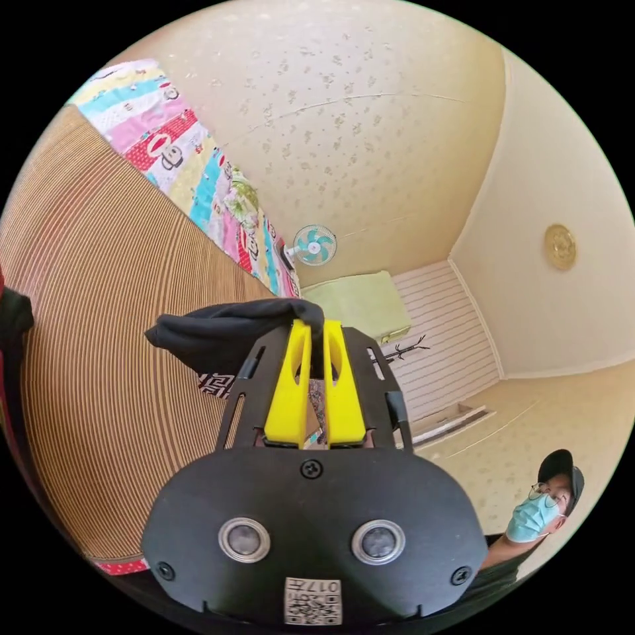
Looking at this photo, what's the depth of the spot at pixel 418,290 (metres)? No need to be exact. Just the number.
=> 2.9
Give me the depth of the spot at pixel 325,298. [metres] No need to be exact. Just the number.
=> 2.6
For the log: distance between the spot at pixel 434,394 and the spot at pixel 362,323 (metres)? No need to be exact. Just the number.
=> 1.6
